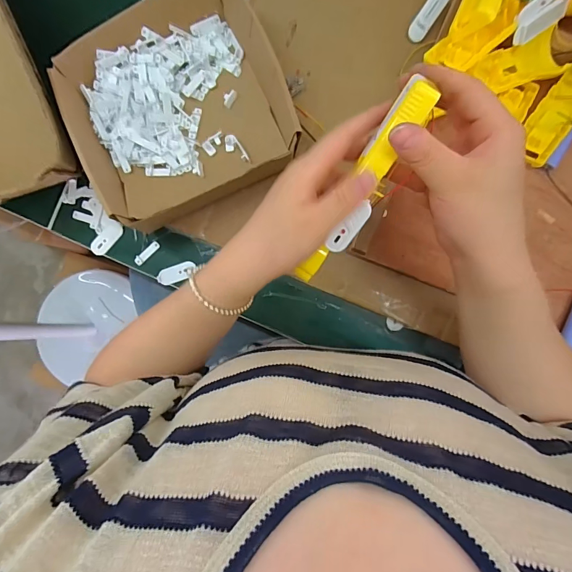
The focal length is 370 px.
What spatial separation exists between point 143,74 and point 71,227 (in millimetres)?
207

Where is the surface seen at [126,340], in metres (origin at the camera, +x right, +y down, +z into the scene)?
(-0.144, 0.050, 0.335)

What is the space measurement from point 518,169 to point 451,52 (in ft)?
0.70

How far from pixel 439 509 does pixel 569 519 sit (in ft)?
0.22

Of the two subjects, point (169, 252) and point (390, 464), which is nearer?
point (390, 464)

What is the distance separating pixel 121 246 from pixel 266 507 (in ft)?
1.30

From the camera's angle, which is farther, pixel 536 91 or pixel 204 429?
pixel 536 91

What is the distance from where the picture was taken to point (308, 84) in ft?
1.50

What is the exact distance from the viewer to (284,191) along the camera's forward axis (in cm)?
27.0

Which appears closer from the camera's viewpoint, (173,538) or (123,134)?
(173,538)

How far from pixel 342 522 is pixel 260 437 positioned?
0.06 m

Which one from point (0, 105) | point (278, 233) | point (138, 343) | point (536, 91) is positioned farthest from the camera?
point (0, 105)

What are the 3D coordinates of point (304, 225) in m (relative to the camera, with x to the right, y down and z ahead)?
(0.013, -0.042, 0.263)

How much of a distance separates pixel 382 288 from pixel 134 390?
0.945 feet

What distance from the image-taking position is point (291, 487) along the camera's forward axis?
0.607 feet

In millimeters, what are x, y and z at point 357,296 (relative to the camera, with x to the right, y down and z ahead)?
(86, 14, 442)

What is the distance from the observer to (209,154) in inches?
17.98

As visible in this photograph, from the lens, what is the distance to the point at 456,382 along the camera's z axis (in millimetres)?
271

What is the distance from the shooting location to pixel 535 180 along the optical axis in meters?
0.41

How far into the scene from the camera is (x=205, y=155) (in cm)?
45.9

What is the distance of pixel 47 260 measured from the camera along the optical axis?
1.28 metres

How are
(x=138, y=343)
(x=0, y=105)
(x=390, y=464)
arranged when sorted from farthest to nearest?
1. (x=0, y=105)
2. (x=138, y=343)
3. (x=390, y=464)

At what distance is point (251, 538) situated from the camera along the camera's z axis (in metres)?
0.17
